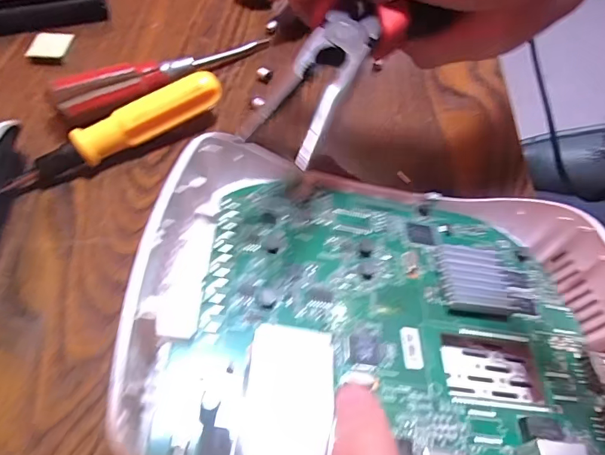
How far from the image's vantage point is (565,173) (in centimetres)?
51.8

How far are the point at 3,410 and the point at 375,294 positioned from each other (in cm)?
15.0

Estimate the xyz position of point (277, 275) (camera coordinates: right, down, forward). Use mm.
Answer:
(-10, 18, 168)

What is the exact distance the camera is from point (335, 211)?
0.647 feet

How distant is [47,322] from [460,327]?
0.566 ft

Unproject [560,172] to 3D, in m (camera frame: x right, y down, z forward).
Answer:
(0.301, -0.064, 0.518)

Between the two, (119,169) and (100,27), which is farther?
(100,27)

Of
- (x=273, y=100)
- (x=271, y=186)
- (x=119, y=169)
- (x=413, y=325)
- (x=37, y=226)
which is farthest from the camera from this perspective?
(x=273, y=100)

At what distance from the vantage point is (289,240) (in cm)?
18.0

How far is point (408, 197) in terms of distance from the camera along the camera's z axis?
0.217m

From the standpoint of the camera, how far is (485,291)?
18.9cm

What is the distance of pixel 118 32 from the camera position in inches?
12.19

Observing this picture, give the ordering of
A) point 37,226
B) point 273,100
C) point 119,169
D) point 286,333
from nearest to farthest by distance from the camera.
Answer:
point 286,333, point 37,226, point 119,169, point 273,100

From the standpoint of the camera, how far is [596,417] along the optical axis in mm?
164

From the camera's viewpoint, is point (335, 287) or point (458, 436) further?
point (335, 287)

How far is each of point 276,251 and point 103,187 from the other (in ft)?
0.381

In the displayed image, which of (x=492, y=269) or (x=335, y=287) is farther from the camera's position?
(x=492, y=269)

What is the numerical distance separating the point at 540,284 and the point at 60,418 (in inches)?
8.19

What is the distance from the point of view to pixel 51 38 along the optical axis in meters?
0.289

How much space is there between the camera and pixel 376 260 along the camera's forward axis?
0.185 meters

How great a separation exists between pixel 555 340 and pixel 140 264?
164 millimetres

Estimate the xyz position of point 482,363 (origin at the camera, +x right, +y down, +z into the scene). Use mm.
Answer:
(72, 54, 176)

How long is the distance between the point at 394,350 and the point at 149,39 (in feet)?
0.882
